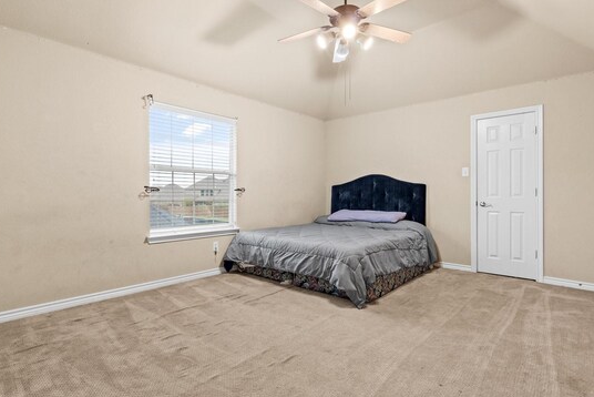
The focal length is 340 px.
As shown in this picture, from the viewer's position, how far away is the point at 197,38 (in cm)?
333

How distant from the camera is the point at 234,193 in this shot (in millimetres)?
4356

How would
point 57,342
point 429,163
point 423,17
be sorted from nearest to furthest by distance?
point 57,342 < point 423,17 < point 429,163

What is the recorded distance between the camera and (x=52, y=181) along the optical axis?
2.83 metres

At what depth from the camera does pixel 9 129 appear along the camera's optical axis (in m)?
2.59

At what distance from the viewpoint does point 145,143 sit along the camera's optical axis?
346 cm

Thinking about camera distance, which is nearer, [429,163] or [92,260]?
[92,260]

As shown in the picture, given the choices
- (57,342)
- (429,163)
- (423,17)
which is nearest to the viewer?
(57,342)

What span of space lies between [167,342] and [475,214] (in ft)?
12.4

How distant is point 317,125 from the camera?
18.5ft

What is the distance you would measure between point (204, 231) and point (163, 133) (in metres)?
1.20

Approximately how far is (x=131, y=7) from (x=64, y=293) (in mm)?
2525

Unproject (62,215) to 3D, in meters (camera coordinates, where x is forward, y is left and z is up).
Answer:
(2.89, 2.04, -0.15)

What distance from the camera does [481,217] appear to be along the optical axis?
169 inches

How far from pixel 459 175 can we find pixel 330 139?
2.10 m

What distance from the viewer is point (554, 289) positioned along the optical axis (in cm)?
360

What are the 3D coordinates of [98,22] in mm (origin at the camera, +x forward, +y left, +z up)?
(2819, 1698, 1499)

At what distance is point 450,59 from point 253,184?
2818mm

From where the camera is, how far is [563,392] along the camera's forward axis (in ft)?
5.86

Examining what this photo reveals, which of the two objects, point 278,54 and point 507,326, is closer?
point 507,326

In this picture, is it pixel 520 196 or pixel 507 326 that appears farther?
pixel 520 196

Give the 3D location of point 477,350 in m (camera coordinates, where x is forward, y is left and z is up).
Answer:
(2.23, -1.14, -0.97)

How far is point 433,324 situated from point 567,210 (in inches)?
89.6
